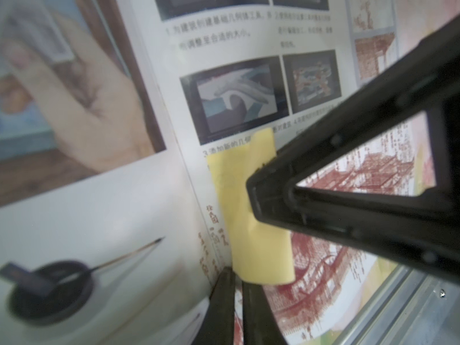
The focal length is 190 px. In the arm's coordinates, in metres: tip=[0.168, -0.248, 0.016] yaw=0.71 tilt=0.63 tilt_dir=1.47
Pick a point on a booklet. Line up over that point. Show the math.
Booklet: at (85, 227)
Going straight down, the gripper lands at: (239, 277)
Offset right in the image ≈ -0.059 m
Offset up in the image ≈ 0.034 m
Image right, in the arm's axes = (cos(yaw), sin(yaw)) = (cos(0.71), sin(0.71)) = (0.758, 0.652)
Image up, in the arm's axes = (-sin(yaw), cos(yaw)) = (-0.652, 0.758)
Move = offset right × image right + offset up × image up = -0.059 × (0.758, 0.652) + 0.034 × (-0.652, 0.758) = (-0.067, -0.013) m
New position = tip + move = (0.168, -0.248) + (-0.067, -0.013) = (0.101, -0.261) m
Length of the move = √((-0.067)² + (-0.013)²) = 0.068 m
Lined up to begin with (within 0.02 m)? 0.068 ≥ 0.02, so no
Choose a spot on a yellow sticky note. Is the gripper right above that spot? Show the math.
Yellow sticky note: at (253, 233)
Going straight down, the gripper lands at: (239, 277)
Offset right in the image ≈ 0.004 m
Offset up in the image ≈ 0.022 m
Image right, in the arm's axes = (cos(yaw), sin(yaw)) = (cos(0.71), sin(0.71)) = (0.758, 0.652)
Image up, in the arm's axes = (-sin(yaw), cos(yaw)) = (-0.652, 0.758)
Move = offset right × image right + offset up × image up = 0.004 × (0.758, 0.652) + 0.022 × (-0.652, 0.758) = (-0.011, 0.019) m
New position = tip + move = (0.168, -0.248) + (-0.011, 0.019) = (0.157, -0.229) m
Length of the move = √((-0.011)² + 0.019²) = 0.022 m
Lined up (within 0.02 m)? 0.022 ≥ 0.02, so no
